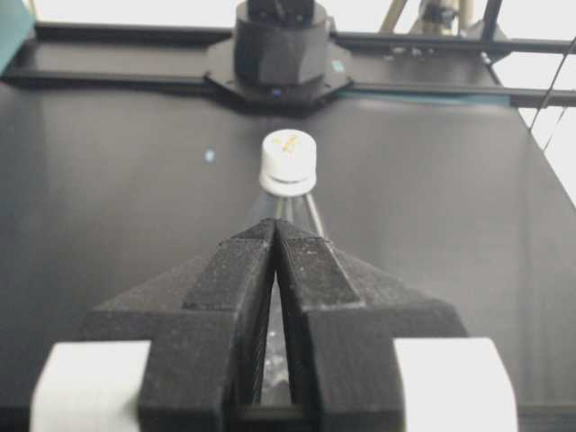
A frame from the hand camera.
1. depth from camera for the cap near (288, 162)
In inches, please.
Approx. 11.8 inches
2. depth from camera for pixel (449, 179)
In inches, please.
Approx. 24.7 inches
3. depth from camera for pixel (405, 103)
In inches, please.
Approx. 30.9 inches
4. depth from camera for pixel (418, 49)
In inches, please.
Approx. 34.9 inches
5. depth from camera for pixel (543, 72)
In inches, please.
Approx. 33.1 inches
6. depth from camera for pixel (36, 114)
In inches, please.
Approx. 28.6 inches
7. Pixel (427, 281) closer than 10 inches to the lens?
No
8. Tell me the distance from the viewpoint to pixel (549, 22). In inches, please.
Approx. 37.6 inches
